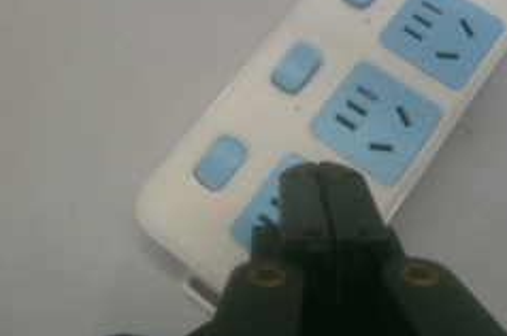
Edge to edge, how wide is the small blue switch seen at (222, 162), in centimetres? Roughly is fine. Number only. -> 1
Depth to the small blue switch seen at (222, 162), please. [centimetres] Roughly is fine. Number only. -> 15
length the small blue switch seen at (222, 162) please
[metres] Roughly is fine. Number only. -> 0.02
